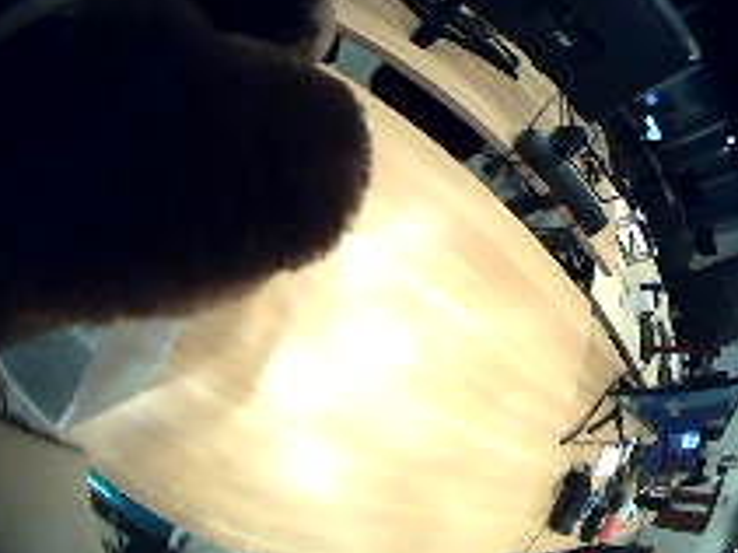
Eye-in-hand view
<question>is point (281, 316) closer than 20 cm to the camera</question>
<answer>Nope</answer>
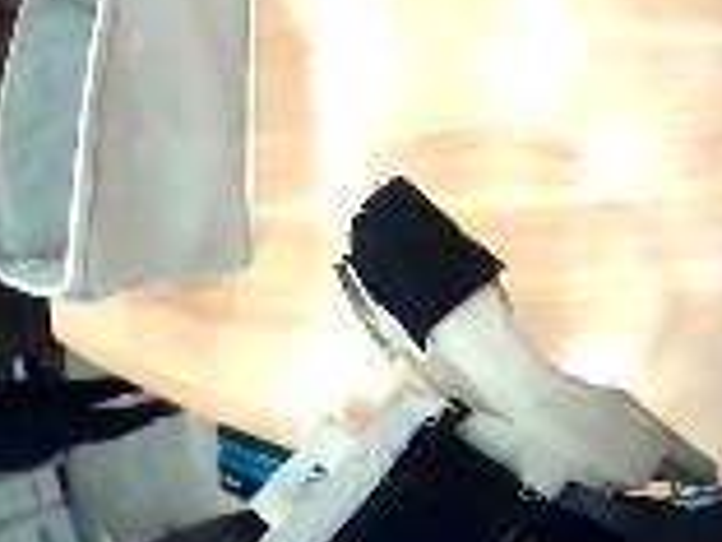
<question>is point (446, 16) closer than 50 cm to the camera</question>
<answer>Yep</answer>
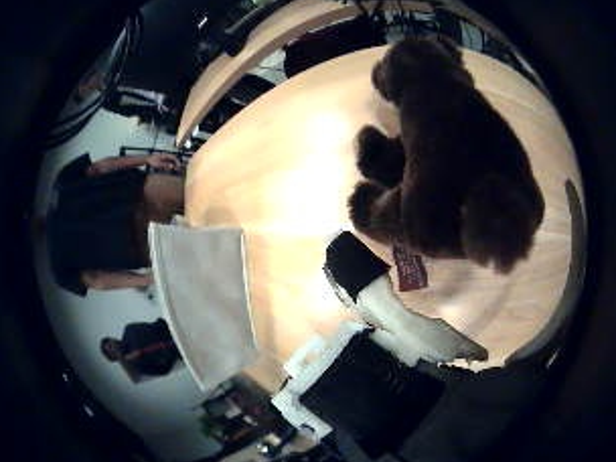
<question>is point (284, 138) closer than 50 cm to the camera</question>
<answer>Yep</answer>
